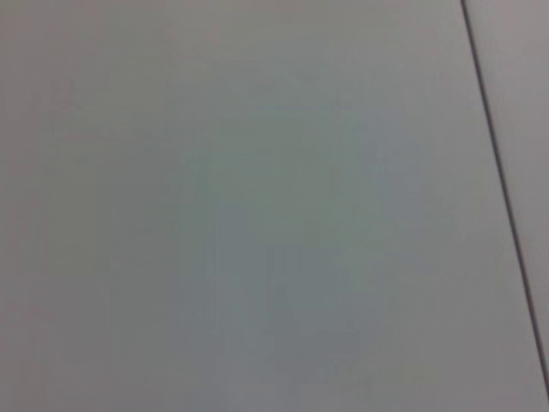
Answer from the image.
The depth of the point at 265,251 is 35.3 cm.
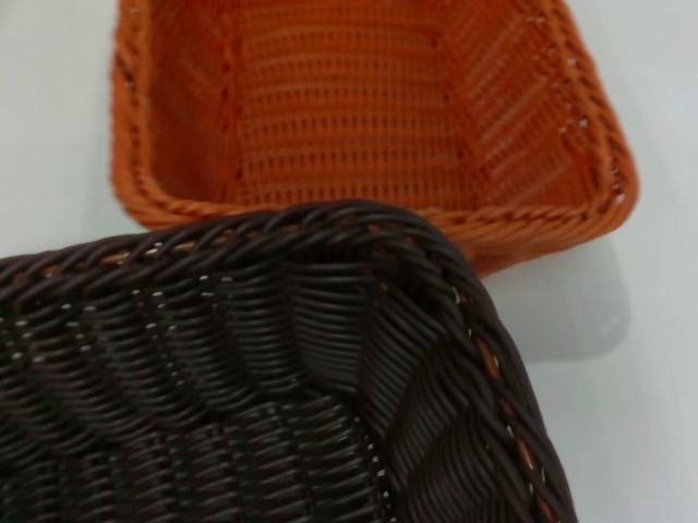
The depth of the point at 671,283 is 34.7 cm.
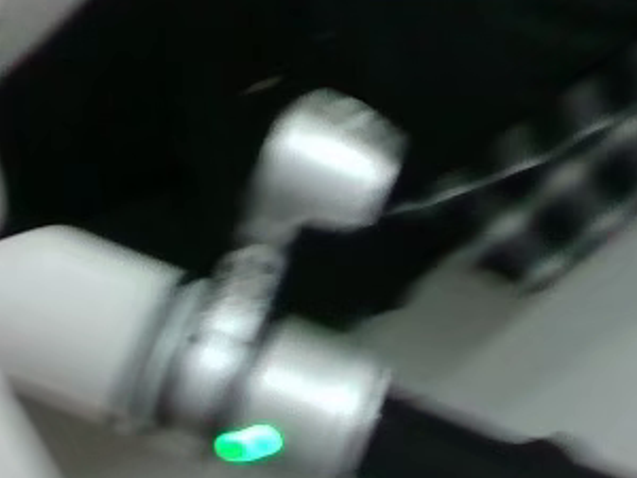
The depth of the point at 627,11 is 120.3 cm.
